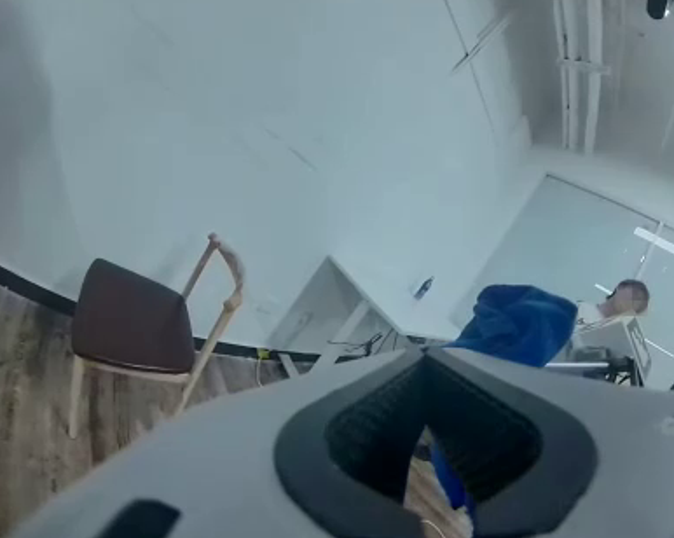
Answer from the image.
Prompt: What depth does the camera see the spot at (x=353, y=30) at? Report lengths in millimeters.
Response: 768

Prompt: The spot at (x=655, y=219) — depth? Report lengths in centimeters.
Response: 98.0

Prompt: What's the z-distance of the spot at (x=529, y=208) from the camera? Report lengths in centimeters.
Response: 168.2

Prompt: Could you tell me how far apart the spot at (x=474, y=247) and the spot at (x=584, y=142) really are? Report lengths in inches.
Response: 53.0

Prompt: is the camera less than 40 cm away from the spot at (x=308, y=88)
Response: no

